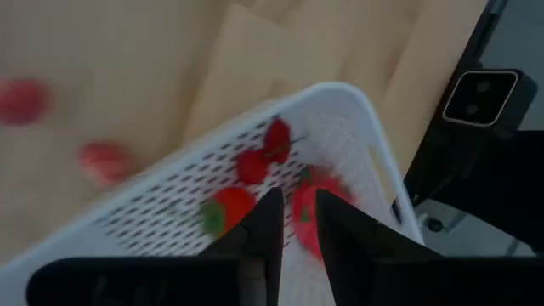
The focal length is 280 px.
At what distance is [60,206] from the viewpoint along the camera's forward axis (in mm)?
180

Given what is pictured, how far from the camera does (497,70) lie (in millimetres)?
206

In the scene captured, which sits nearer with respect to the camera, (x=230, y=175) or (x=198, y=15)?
(x=198, y=15)

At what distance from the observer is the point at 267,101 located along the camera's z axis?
202 millimetres

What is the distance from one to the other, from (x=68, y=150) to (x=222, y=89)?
0.106m

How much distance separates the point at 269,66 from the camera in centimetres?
19.6

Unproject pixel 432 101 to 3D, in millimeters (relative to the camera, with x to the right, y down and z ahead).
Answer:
(140, -48, 242)

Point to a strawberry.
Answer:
(314, 223)

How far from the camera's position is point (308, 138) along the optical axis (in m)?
0.203

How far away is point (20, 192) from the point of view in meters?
0.172

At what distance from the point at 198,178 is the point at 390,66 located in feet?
0.574

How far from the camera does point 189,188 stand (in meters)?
0.198

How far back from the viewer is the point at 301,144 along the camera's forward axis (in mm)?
207

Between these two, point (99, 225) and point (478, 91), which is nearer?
point (99, 225)

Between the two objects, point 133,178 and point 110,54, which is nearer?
point 110,54

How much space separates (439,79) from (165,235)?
0.260m

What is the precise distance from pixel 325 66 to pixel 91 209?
195 mm

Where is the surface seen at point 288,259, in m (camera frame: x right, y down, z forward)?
(0.012, 0.087, 0.229)
